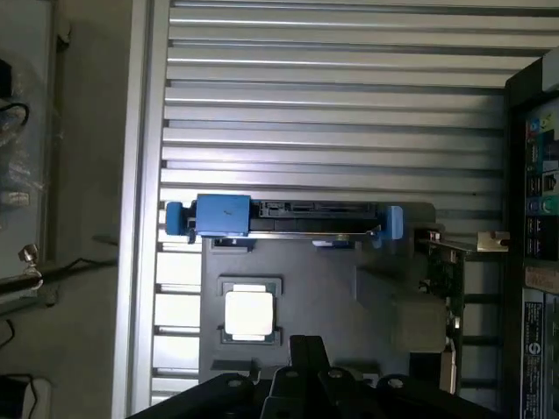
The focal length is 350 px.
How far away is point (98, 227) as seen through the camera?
1194 millimetres

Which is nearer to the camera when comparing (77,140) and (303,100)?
(303,100)

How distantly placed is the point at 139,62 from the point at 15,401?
1.368 meters

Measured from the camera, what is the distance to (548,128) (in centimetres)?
28.5

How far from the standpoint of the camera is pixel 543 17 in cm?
33.5

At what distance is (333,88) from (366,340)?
24.3 cm

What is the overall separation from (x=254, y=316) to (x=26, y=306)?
1248 mm

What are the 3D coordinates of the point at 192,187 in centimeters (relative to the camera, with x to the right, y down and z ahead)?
(-8.4, -2.2, 33.5)

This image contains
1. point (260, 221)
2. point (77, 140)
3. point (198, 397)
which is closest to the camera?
point (198, 397)

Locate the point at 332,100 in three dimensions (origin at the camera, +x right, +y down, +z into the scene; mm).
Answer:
(51, -106, 337)

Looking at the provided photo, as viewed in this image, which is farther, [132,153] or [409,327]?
[132,153]

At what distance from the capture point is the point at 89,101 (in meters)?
1.227

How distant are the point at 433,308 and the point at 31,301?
138.2 centimetres

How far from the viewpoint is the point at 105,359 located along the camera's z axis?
1170mm

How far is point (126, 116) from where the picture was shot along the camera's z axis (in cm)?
33.6

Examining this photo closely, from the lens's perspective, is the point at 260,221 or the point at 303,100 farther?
the point at 303,100

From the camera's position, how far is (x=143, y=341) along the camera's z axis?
326mm

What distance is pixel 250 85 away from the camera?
33.9 cm

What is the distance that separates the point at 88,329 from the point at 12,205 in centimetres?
47.5

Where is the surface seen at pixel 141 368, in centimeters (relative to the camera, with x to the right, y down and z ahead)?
(-13.1, 15.2, 32.4)

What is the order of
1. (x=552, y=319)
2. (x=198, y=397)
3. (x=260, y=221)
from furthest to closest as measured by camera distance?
(x=552, y=319) → (x=260, y=221) → (x=198, y=397)

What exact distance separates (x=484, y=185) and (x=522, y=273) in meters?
0.086

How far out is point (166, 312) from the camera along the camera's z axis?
0.327m
